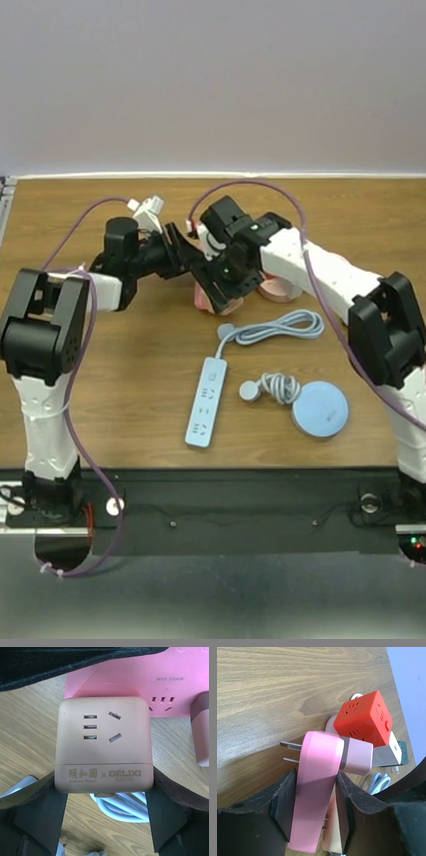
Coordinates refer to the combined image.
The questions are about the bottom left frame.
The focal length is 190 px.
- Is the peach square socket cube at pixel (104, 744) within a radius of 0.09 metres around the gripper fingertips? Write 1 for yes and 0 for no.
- 1
